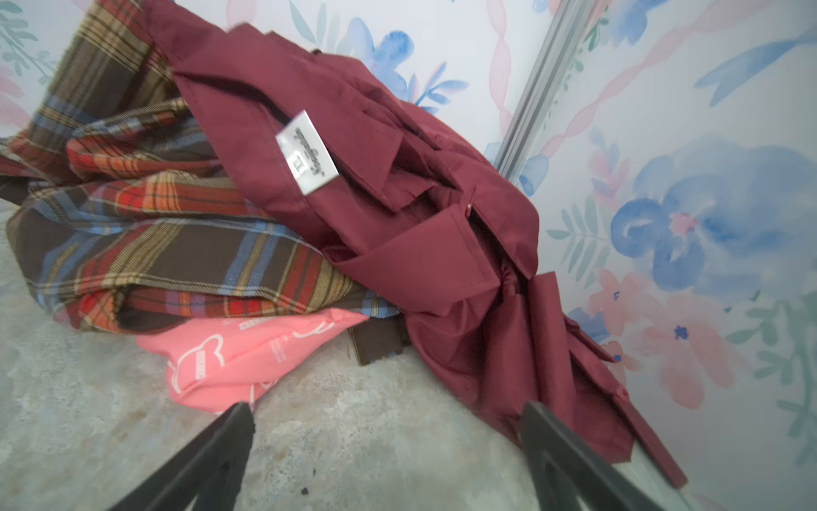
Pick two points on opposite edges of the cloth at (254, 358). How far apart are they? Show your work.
Real span: about 4.7 cm
Edge pixels: (251, 318), (257, 399)
Span in the image = sqrt((257 - 251)^2 + (399 - 318)^2) = 81 px
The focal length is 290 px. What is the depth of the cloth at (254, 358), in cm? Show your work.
Depth = focal length * real span / span in the image = 290 * 4.7 / 81 = 16.8 cm
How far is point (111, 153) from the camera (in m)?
0.203
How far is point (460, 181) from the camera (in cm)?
25.0
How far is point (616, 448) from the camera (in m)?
0.218
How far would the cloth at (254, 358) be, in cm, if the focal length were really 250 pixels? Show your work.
Depth = focal length * real span / span in the image = 250 * 4.7 / 81 = 14.5 cm
